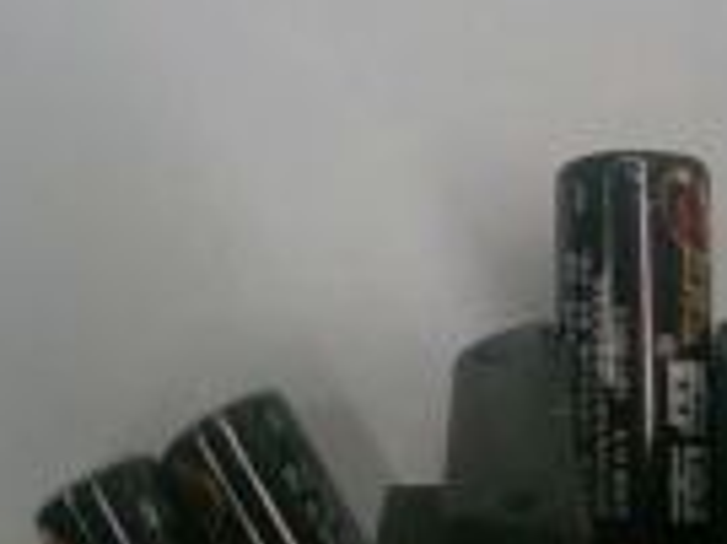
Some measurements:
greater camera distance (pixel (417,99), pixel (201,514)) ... Pixel (417,99)
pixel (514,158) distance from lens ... 5 inches
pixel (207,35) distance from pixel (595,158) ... 2 inches
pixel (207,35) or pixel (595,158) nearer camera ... Pixel (595,158)
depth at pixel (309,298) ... 5 inches
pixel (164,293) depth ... 5 inches
